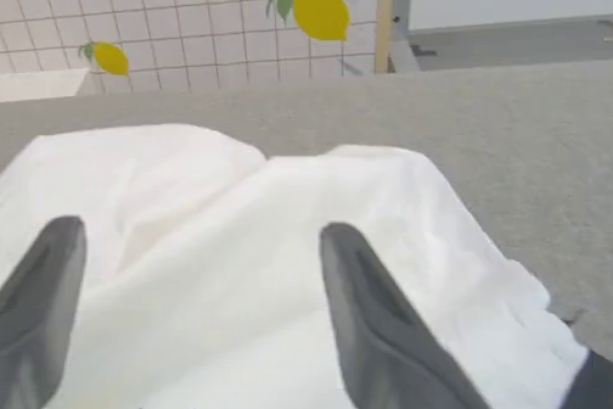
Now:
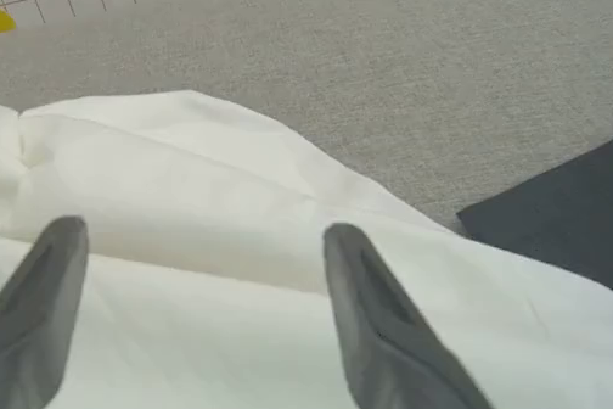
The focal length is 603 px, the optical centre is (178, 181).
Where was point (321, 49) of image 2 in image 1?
[478, 170]
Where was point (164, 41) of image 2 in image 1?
[313, 132]
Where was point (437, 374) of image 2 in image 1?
on the gripper
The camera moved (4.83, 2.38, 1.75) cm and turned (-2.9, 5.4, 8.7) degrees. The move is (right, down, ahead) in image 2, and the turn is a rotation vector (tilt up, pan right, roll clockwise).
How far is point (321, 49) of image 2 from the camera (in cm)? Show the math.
In image 1: (478, 170)
Lens distortion: small
Corrected for the turn = (478, 170) rotated by (2.9, -5.4, -8.7) degrees = (404, 101)
Shift in x = 404 - 321 = 83 px
Pixels from centre = 404 - 178 = 226 px
Depth = (focal length * move right - pixels from centre * move ahead) / shift = (603 * 4.83 - 226 * 1.75) / 83 = (2912.49 - 395.5) / 83 = 2516.99 / 83 = 30.3 cm
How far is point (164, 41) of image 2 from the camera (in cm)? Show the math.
In image 1: (313, 132)
Lens distortion: small
Corrected for the turn = (313, 132) rotated by (2.9, -5.4, -8.7) degrees = (244, 87)
Shift in x = 244 - 164 = 80 px
Pixels from centre = 244 - 178 = 66 px
Depth = (focal length * move right - pixels from centre * move ahead) / shift = (603 * 4.83 - 66 * 1.75) / 80 = (2912.49 - 115.5) / 80 = 2796.99 / 80 = 35.0 cm
